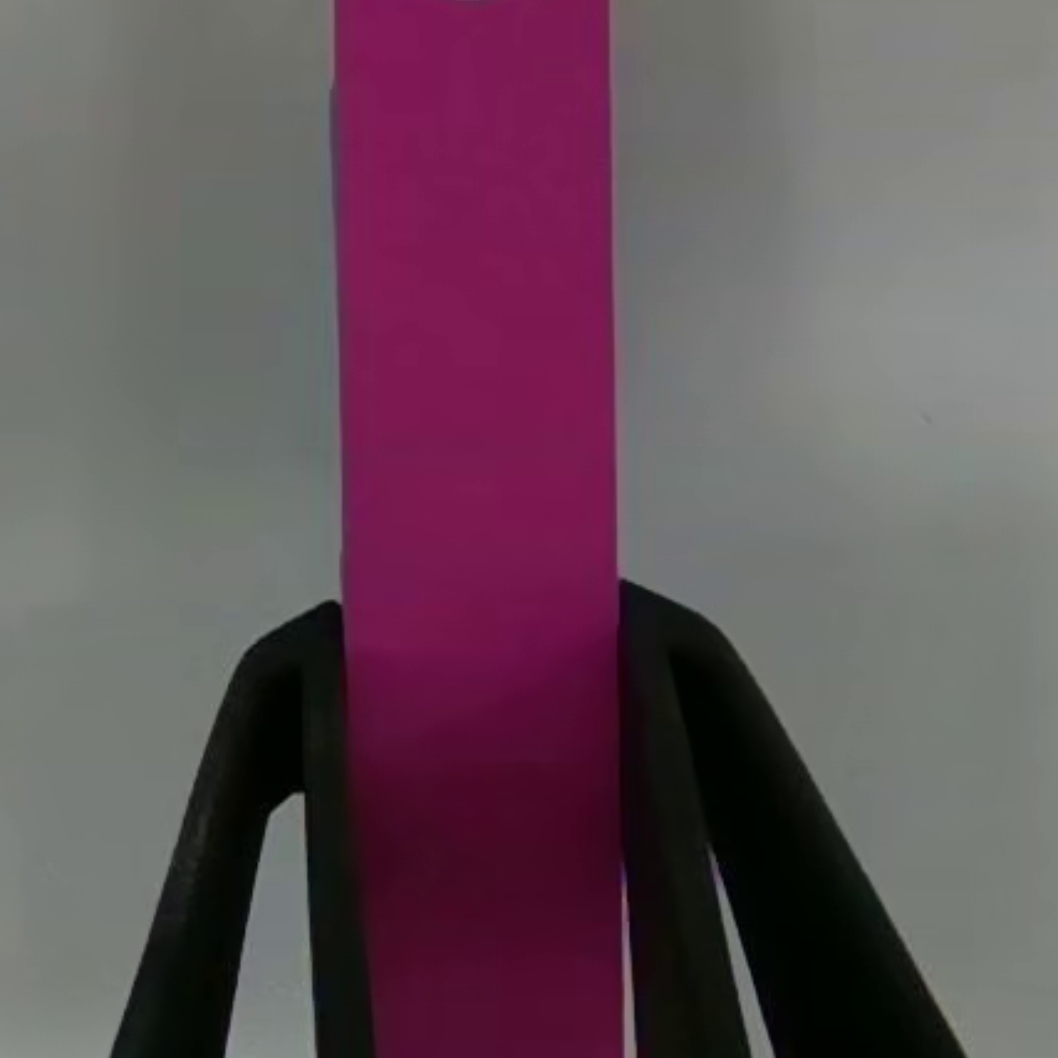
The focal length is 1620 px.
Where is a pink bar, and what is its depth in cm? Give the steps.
Position in the image: (472, 308)
Endpoints: (342, 627), (619, 620)
Apparent span = √((619 − 342)² + (627 − 620)²) = 277 px
Actual span ≈ 2.1 cm
Depth = focal length × actual span ÷ apparent span = 1620 × 2.1 ÷ 277 = 12.3 cm
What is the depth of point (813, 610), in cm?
14.6
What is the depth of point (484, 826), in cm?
12.6
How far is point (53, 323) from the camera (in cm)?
14.0
